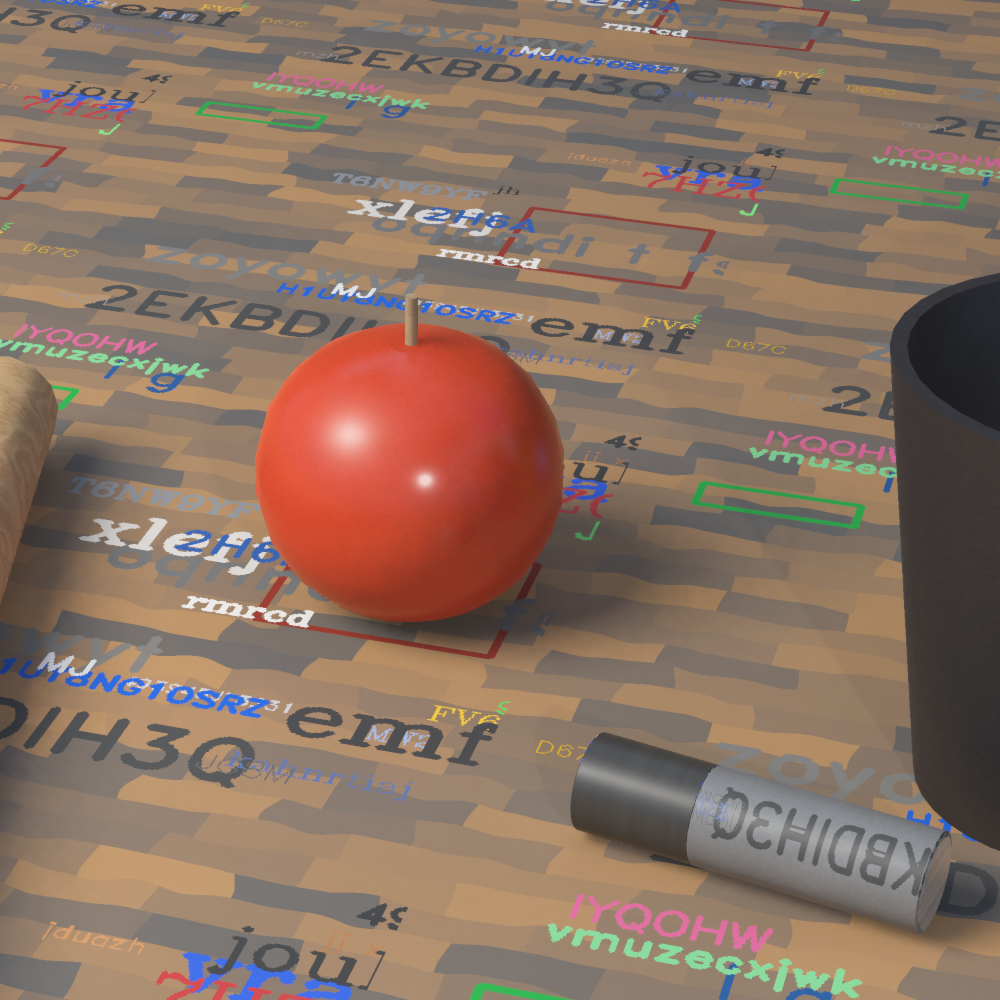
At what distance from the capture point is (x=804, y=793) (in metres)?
0.495

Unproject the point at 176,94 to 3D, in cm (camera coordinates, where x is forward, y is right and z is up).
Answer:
(83.3, -9.4, 11.8)

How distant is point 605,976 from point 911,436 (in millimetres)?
105

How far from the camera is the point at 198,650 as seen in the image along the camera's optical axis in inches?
22.26

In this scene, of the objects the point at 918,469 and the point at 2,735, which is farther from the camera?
the point at 2,735

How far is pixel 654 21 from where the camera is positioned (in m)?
0.898

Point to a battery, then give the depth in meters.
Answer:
(762,831), 0.491 meters

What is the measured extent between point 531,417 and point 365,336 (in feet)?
0.122

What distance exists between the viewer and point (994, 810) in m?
0.508

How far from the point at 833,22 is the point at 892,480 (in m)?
0.305

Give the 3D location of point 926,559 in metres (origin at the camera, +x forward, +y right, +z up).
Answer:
(0.494, 0.074, -0.010)

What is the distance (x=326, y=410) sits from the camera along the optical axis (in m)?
0.549

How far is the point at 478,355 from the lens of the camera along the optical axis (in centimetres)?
55.9

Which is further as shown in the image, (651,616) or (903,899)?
(651,616)

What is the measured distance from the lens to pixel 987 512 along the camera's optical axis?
47.4 cm

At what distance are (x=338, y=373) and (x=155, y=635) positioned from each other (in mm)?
66

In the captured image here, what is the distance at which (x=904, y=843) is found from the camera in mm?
483
